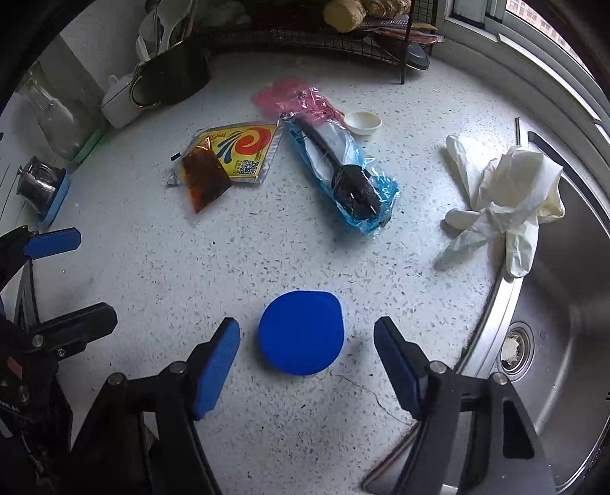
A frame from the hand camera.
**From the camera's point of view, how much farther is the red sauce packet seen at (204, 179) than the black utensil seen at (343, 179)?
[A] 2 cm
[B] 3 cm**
B

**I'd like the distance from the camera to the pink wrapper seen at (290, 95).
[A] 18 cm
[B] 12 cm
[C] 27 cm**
A

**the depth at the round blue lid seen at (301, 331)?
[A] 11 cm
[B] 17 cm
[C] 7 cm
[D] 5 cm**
A

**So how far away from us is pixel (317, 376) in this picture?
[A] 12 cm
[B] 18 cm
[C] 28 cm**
A

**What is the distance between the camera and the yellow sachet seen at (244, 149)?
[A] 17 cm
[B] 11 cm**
A

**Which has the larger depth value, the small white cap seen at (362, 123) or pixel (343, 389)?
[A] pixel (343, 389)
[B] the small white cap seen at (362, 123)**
B

